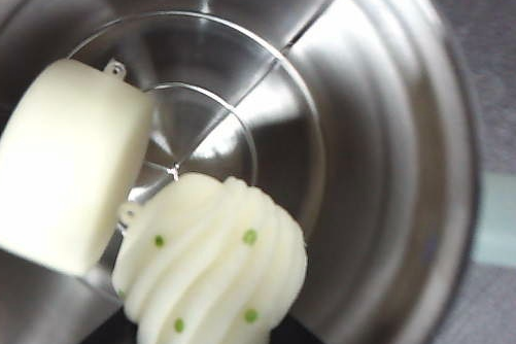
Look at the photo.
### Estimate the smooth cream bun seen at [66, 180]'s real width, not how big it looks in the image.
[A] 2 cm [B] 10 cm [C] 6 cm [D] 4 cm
[D] 4 cm

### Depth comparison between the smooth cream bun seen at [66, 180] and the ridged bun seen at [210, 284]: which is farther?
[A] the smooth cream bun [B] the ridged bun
[A] the smooth cream bun

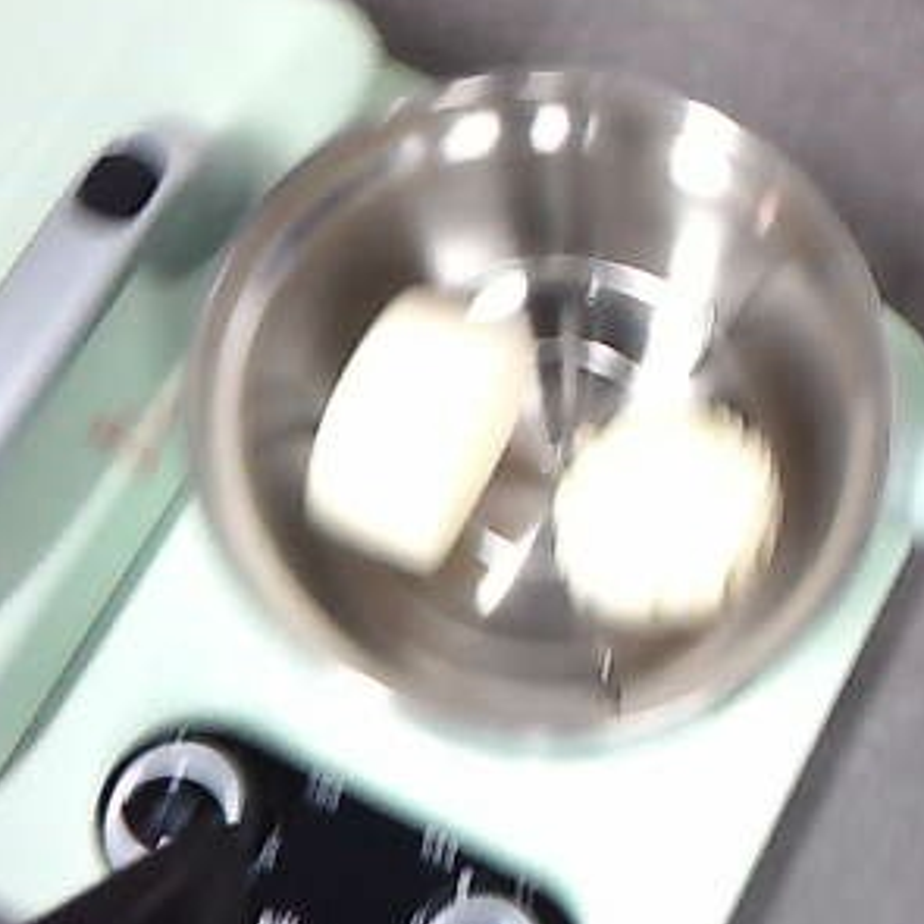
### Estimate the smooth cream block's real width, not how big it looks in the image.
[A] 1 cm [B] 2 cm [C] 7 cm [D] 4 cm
[D] 4 cm

